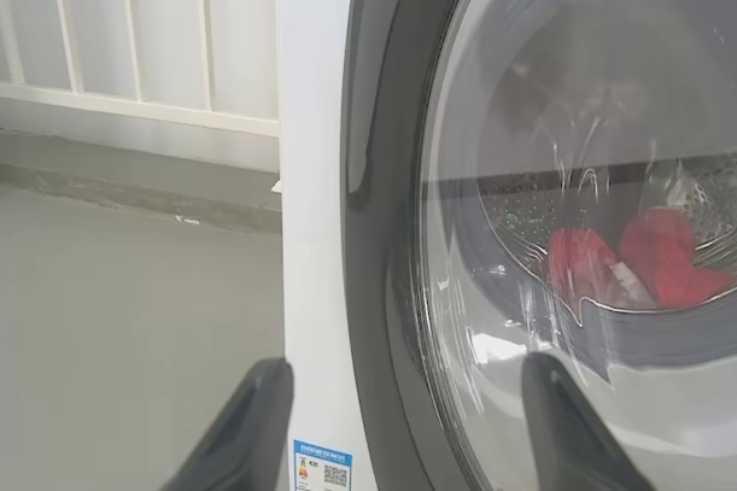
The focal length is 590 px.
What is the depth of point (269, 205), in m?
1.278
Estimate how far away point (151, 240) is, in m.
1.344
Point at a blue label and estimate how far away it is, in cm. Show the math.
Location: (322, 479)
Edge pixels: (292, 482), (353, 483)
Size in the image = √((353 − 292)² + (483 − 482)²) = 61 px
Actual size ≈ 7.3 cm
Distance = focal length × actual size ÷ size in the image = 590 × 7.3 ÷ 61 = 70.6 cm
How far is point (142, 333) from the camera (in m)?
1.043
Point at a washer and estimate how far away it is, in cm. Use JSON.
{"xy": [314, 159], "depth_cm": 47.6}
